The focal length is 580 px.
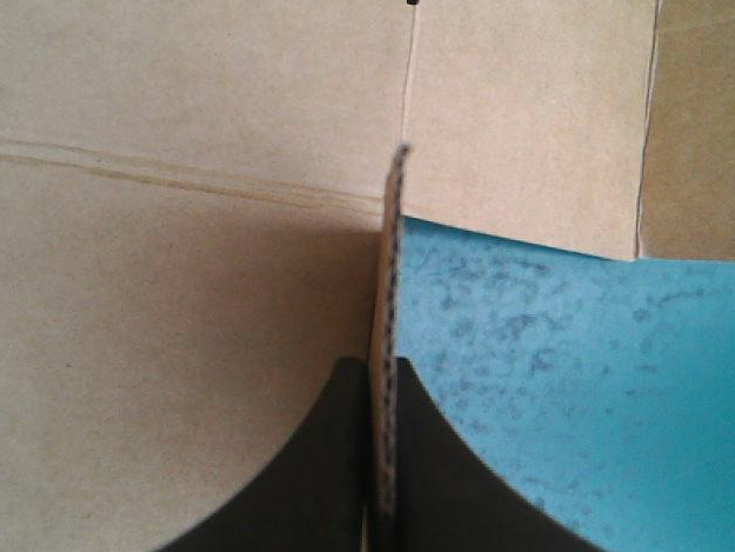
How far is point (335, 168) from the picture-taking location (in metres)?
0.18

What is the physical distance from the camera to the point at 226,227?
169 millimetres

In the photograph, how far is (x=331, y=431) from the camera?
9.0 centimetres

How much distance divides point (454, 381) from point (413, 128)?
0.09 metres

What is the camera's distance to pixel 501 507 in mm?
71

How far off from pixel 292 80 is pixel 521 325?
114mm

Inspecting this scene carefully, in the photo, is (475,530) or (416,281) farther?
(416,281)

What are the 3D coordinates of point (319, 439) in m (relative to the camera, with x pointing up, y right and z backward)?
(-0.024, -0.007, -0.088)

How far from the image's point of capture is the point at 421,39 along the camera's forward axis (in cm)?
18.7

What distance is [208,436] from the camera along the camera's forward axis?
17.0cm

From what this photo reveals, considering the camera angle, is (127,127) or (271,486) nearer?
(271,486)

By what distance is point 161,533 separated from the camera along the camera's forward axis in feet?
0.54

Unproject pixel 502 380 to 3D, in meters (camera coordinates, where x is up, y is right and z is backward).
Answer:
(-0.036, 0.047, -0.205)

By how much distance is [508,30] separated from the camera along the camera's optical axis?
0.651 ft

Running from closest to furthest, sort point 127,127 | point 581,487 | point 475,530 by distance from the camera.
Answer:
point 475,530 < point 127,127 < point 581,487

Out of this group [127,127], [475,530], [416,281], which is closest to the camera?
[475,530]

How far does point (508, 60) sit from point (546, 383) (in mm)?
114

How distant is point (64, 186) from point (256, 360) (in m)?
0.07

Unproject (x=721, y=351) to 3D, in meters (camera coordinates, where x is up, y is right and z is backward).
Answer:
(-0.030, 0.142, -0.238)

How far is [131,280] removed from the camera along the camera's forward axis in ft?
0.53

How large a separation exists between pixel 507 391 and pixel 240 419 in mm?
92

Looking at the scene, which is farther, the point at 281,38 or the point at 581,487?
the point at 581,487

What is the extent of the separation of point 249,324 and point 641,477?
162 mm
